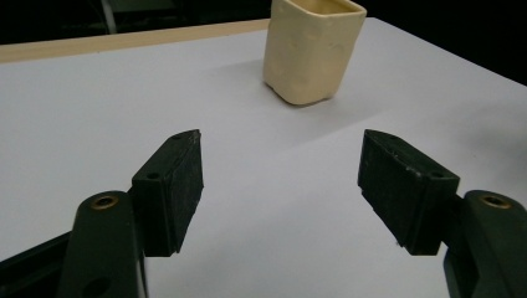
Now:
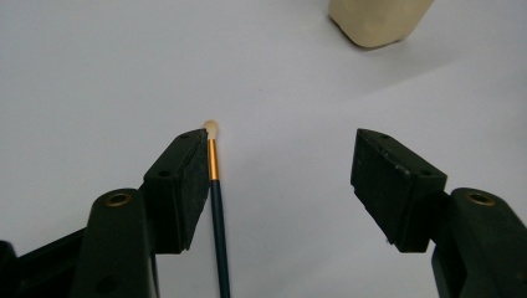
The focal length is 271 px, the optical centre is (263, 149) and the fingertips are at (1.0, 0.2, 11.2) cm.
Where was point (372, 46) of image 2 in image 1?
[303, 103]
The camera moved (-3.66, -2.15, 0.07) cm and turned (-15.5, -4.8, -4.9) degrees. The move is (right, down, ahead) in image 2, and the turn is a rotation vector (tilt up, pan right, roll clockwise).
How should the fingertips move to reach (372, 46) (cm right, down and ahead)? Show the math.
Same point in image 1: (303, 103)
Lens distortion: small
Without the rotation = (303, 103) rotated by (15.5, 4.8, 4.9) degrees = (339, 25)
Parallax in x = 339 - 372 = -33 px
Pixels from centre = 339 - 263 = 76 px
Depth = (focal length × move right - pixels from centre × move ahead) / parallax = (271 × (-3.66) - 76 × 0.07) / (-33) = (-991.86 - 5.32) / (-33) = -997.18 / (-33) = 30.2 cm
Right of the camera = (x - centre x) × depth / focal length = (372 - 263) × 30.2 / 271 = 12.1 cm
Down from the camera = (y - centre y) × depth / focal length = (46 - 149) × 30.2 / 271 = -11.5 cm
Offset = (right, down, depth) - fingertips = (12.1, -11.5, 30.2) - (1.0, 0.2, 11.2) = (11.1, -11.7, 19.0) cm
Between the fingers? no
